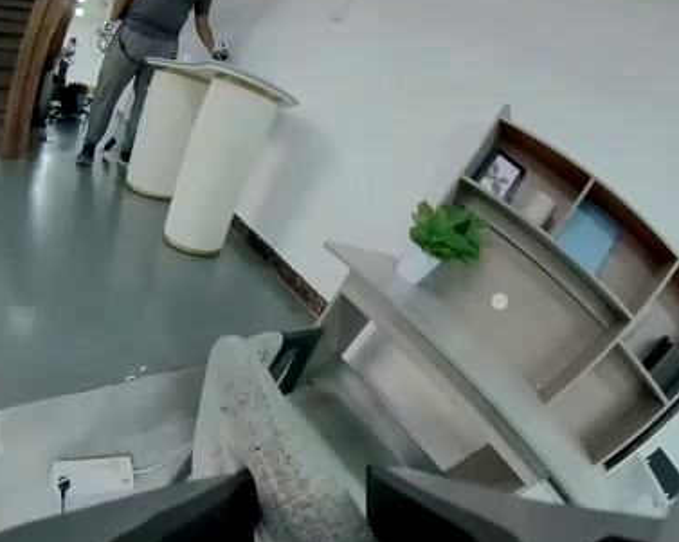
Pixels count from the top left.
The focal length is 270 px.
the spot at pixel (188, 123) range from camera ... 1.325 m
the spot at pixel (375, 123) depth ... 1.115 m
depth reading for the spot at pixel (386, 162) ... 1.085 m
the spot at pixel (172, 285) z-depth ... 0.893 m
